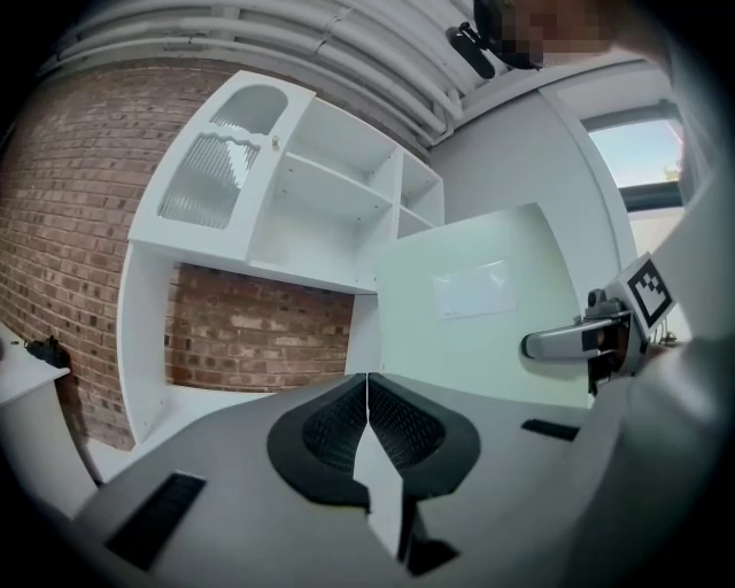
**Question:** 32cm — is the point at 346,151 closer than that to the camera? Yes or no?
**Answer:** No.

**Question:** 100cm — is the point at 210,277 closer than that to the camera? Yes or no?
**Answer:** Yes.

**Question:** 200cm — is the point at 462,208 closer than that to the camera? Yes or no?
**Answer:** Yes.

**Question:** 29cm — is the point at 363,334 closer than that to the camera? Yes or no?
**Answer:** No.

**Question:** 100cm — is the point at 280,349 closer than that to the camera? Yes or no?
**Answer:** Yes.

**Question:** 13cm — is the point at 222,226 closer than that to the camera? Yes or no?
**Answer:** No.

